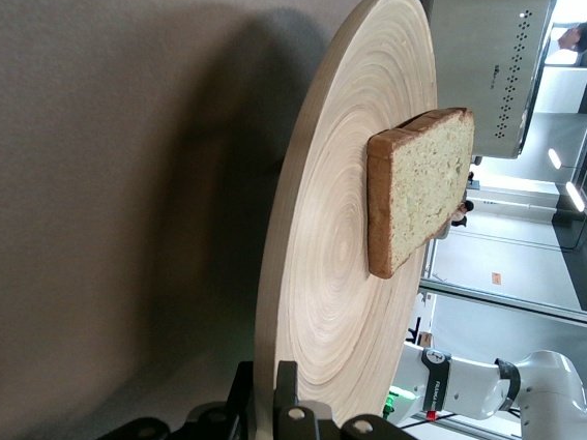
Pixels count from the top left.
Input: Say how far the spot at 277,49 is from the plate at 322,290.
Output: ~124 millimetres
Input: Please tell me the depth of the plate at 322,290 as seen from the camera.
Output: ~214 millimetres
Input: depth of the spot at 143,335
Output: ~136 millimetres
Input: What's the spatial distance between the bread at 419,188 and the spot at 219,408?
Output: ~189 millimetres
Input: The bread at 419,188 nearer to the lens than the spot at 277,49? Return a boolean.
Output: False
Input: Please tell me the depth of the spot at 331,188 as seen from the camera.
Output: ~204 millimetres
Input: How far back is the spot at 459,367 relative to the spot at 136,75, as seen by the camera?
Output: ~666 millimetres
Input: Estimate the distance from the camera to the spot at 219,408.
Output: ~120 millimetres
